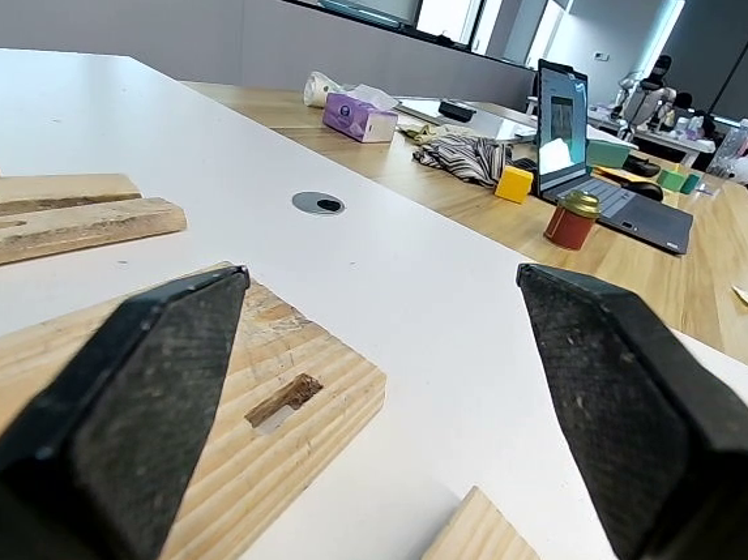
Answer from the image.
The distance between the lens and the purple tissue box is 0.801 m.
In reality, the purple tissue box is 0.067 m wide.
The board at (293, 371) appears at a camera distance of 0.205 m.
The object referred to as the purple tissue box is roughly 0.150 m long.
